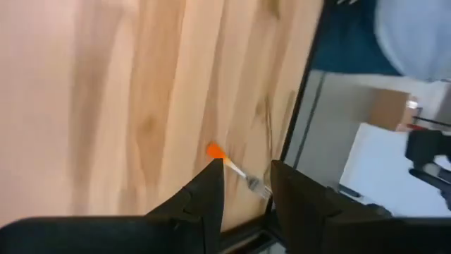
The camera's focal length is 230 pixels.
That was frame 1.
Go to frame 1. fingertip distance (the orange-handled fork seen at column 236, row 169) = 23.2 centimeters
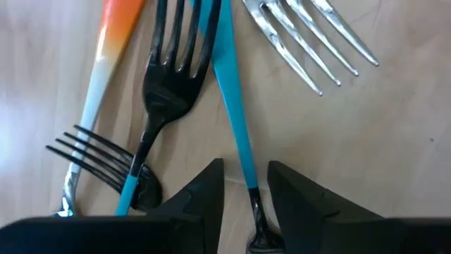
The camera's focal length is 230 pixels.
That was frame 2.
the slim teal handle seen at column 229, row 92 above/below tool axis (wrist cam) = 3.8 centimeters up
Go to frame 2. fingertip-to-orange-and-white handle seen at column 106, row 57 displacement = 6.1 centimeters to the left, then 5.1 centimeters up, then 0.4 centimeters forward
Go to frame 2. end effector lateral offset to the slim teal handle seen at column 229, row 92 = 0.9 centimeters to the left
